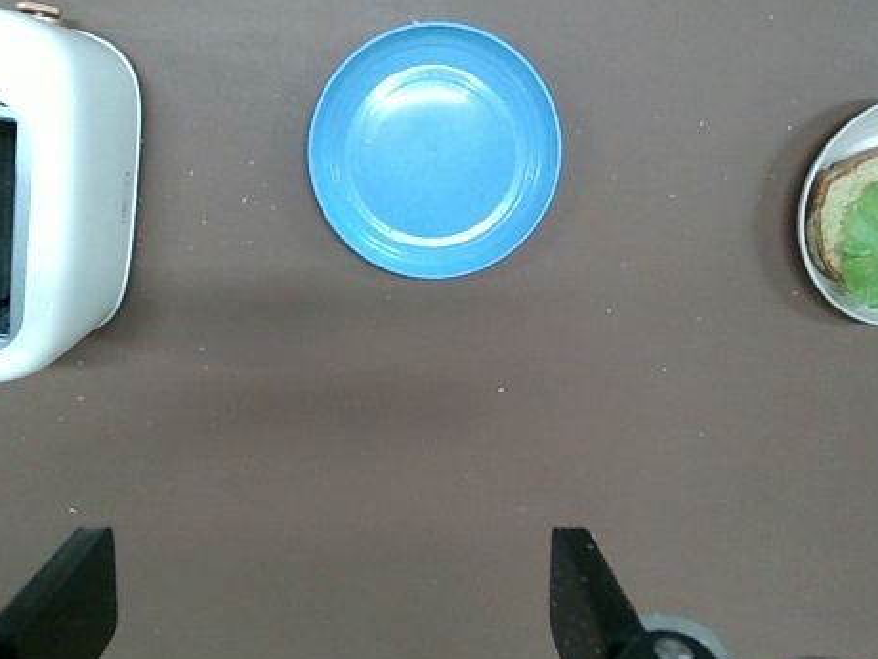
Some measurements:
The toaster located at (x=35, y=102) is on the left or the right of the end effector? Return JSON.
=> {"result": "left"}
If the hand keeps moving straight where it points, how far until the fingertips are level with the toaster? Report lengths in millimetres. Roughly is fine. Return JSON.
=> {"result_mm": 263}
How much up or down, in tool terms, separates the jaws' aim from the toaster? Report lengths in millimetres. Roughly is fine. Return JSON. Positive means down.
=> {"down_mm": -131}
